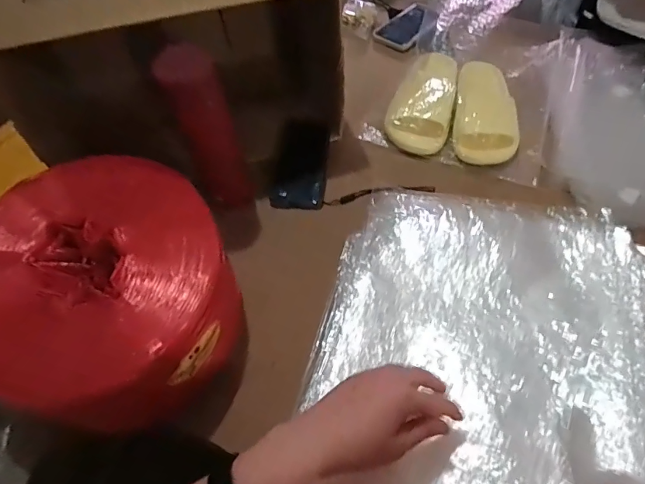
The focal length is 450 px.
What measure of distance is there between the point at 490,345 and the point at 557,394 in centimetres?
7.8

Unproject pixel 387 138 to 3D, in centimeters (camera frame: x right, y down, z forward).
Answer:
(10.8, -17.2, 73.4)

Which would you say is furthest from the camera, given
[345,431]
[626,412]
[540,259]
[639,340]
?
[540,259]

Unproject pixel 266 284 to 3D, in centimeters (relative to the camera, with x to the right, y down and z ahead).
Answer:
(-8.5, 6.5, 70.3)

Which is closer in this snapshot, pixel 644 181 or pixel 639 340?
pixel 639 340

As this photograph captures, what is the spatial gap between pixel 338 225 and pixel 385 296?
23.9 cm

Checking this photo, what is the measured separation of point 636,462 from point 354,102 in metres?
0.620

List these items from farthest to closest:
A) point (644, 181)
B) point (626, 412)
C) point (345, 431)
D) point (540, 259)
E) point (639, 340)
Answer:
point (644, 181) → point (540, 259) → point (639, 340) → point (626, 412) → point (345, 431)

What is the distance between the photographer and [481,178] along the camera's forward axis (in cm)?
67.5

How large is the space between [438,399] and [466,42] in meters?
0.625

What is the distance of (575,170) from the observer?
646 mm

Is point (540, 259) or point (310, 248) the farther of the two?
point (310, 248)

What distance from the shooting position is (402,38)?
3.042ft

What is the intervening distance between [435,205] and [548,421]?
27.6 cm

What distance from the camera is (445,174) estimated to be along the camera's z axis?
689mm

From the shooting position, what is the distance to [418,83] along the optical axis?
0.743 m

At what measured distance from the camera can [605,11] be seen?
2.756 feet

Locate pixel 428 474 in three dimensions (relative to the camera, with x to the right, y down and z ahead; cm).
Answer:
(9.8, 21.3, 40.8)

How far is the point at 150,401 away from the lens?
44.0 centimetres

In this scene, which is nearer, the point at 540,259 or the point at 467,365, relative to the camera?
the point at 467,365

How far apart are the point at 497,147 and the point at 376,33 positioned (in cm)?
41.5

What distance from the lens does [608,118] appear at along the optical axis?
2.292 feet

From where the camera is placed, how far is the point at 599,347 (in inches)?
17.56
